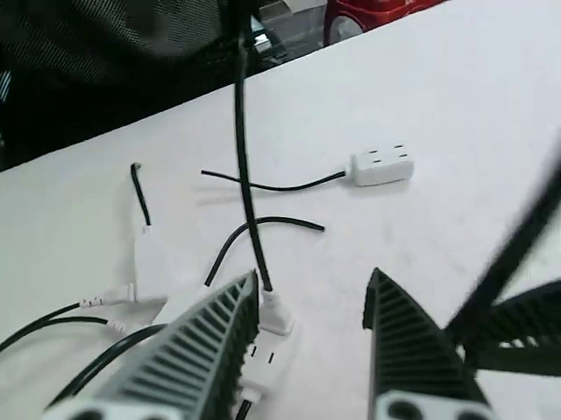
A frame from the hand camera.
Can you tell me which is farther away, the spot at pixel (435,295) or the spot at pixel (272,150)? Use a full sentence.
Answer:
Of the pair the spot at pixel (435,295) and the spot at pixel (272,150), the one farther out is the spot at pixel (272,150).
how far away is the spot at pixel (546,55) from the camera in this shot
Answer in centimetres. Use a full sentence.
Answer:
The spot at pixel (546,55) has a depth from the camera of 38.9 centimeters.
Can you estimate how far the spot at pixel (506,171) is from the spot at pixel (272,150) (centimetres)? Use a full sentence.
Answer:
The 3D distance between the spot at pixel (272,150) and the spot at pixel (506,171) comes to 19.1 centimeters.
Report the depth value at the spot at pixel (472,195). Answer in centimetres. Tell me briefly.
Answer:
The spot at pixel (472,195) sits 30.3 centimeters from the camera.
